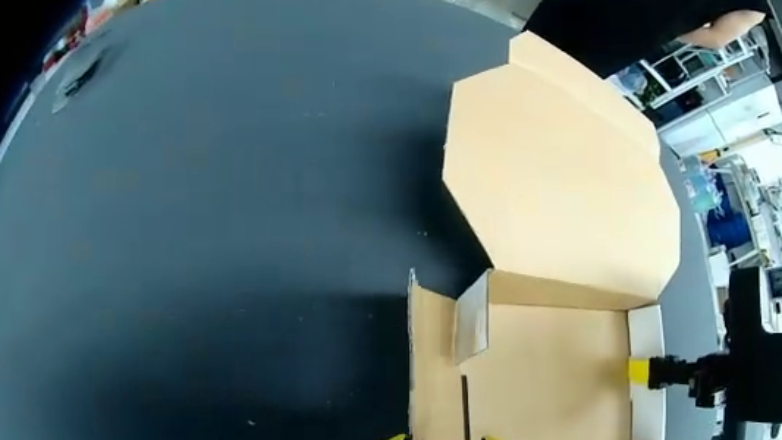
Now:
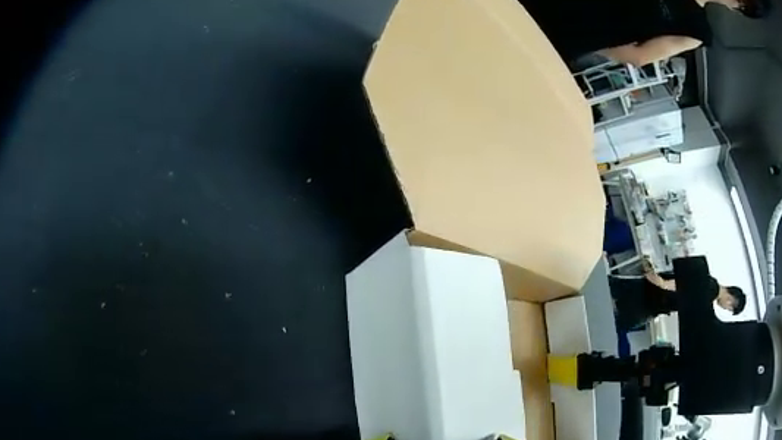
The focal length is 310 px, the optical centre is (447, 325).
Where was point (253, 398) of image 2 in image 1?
[395, 374]
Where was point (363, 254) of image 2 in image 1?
[468, 283]
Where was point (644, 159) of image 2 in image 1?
[751, 142]
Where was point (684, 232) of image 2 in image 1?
out of view
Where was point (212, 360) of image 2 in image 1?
[370, 350]
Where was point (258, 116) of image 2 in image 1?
[383, 185]
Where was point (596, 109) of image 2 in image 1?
[695, 93]
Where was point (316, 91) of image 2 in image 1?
[421, 155]
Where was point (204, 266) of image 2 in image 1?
[363, 294]
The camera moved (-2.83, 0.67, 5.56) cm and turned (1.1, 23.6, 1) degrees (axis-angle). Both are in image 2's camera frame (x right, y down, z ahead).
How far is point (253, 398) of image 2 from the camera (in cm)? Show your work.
In image 1: (395, 374)
Lens distortion: too large to triangulate
Depth ~ 8.8 cm
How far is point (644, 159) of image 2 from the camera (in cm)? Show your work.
In image 1: (751, 142)
Lens distortion: too large to triangulate
Depth ~ 321.5 cm
